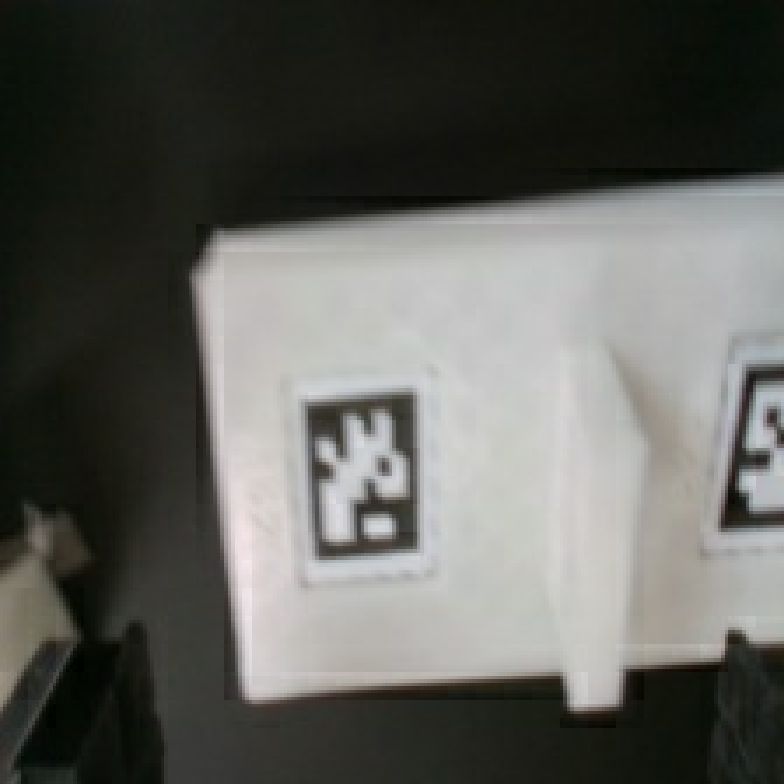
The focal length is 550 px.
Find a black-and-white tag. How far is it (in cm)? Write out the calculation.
Position in the image: (362, 456)
Edges: (300, 482), (429, 475)
Apparent span = sqrt((429 - 300)**2 + (482 - 475)**2) = 129 px
Physical span ~ 2.3 cm
Depth = focal length * physical span / apparent span = 550 * 2.3 / 129 = 9.8 cm
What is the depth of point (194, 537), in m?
0.12
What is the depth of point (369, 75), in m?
0.09
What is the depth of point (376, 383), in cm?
9.3
